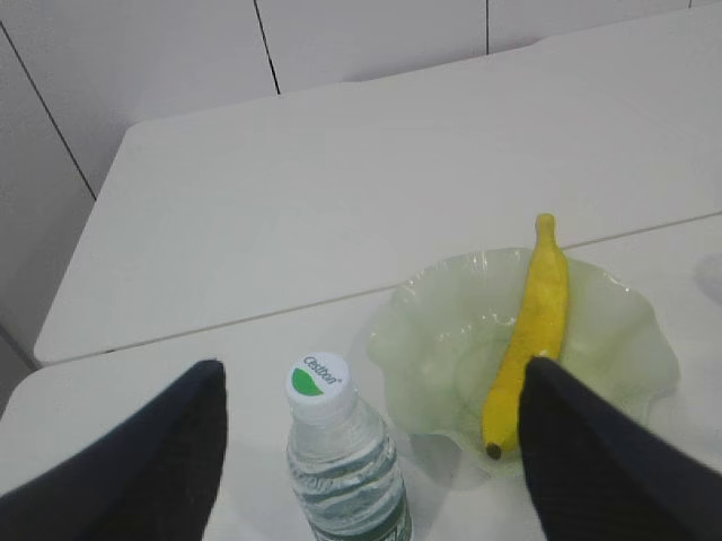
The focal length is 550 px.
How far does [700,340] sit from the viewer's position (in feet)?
1.505

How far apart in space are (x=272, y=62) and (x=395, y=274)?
58.4 cm

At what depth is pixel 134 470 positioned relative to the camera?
78 millimetres

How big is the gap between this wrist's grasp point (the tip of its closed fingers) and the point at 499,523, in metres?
0.299

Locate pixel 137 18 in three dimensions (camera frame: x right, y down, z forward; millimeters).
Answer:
(-369, -383, 917)

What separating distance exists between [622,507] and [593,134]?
0.754 meters

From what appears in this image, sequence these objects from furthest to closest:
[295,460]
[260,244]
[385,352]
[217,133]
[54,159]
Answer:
[54,159]
[217,133]
[260,244]
[385,352]
[295,460]

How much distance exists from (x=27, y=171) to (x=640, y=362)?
3.516 ft

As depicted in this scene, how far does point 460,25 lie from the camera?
3.324 ft

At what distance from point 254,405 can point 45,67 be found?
0.781 metres

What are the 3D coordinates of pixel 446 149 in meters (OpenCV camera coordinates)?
(0.118, -0.145, 0.781)

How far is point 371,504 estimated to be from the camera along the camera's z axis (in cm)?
28.7

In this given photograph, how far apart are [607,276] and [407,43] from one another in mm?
698

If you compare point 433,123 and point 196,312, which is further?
point 433,123

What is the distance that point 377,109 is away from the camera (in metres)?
0.919

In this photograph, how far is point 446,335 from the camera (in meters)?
0.489

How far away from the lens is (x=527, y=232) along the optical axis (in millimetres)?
608

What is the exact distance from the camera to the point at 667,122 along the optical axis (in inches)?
29.30

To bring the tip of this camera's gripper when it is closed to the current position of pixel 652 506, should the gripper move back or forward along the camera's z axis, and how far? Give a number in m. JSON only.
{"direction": "back", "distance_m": 0.052}

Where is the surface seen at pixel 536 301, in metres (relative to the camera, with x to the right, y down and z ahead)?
(0.143, 0.041, 0.458)

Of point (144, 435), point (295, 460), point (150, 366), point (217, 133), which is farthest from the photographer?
point (217, 133)

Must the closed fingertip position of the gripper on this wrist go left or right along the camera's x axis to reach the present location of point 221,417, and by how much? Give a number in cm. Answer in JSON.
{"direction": "left", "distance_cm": 3.2}

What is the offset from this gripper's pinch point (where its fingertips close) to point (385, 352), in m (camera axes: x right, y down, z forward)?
(0.016, 0.049, 0.322)

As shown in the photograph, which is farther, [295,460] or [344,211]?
[344,211]

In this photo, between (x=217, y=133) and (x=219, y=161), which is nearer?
(x=219, y=161)

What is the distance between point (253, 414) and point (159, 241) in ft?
1.048

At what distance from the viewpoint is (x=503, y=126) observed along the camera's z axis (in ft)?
2.645
